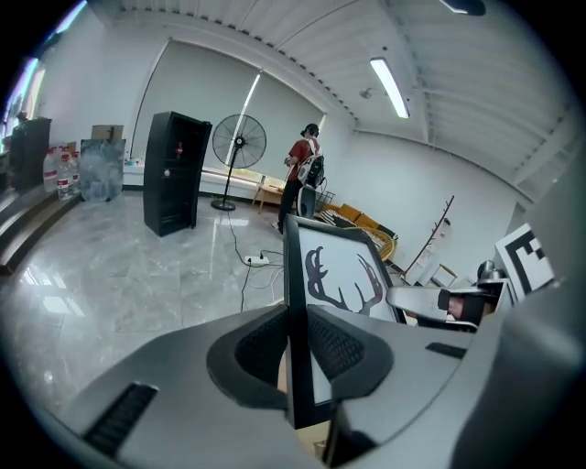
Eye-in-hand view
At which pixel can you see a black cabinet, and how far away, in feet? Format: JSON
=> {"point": [174, 169], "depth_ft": 3}
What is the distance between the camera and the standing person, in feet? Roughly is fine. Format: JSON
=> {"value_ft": 5}
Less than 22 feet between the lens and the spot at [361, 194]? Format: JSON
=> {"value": true}
